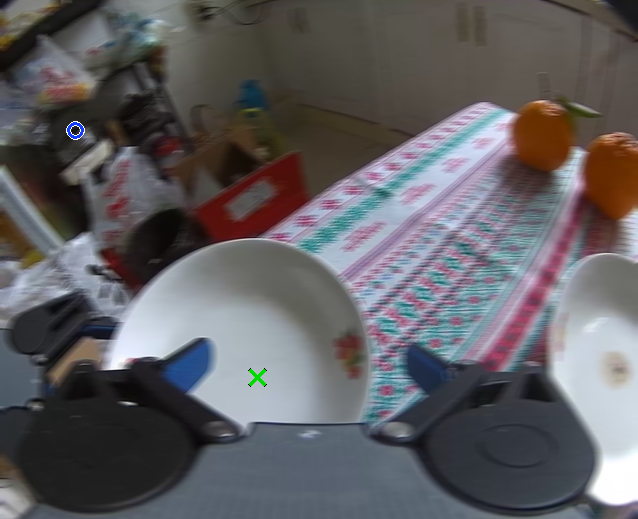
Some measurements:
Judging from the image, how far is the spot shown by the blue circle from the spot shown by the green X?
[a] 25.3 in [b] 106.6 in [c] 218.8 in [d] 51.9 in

[d] 51.9 in

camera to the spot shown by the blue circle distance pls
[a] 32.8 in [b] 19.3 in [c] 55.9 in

[a] 32.8 in

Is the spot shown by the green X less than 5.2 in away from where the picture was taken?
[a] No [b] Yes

[a] No

